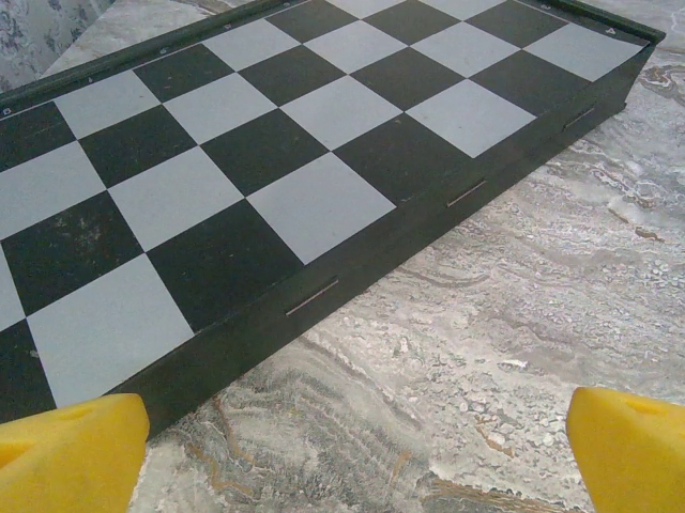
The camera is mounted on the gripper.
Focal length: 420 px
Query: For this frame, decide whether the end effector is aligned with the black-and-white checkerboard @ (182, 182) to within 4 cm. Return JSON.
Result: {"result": false}
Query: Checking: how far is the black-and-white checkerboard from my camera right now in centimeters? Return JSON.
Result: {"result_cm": 16.4}
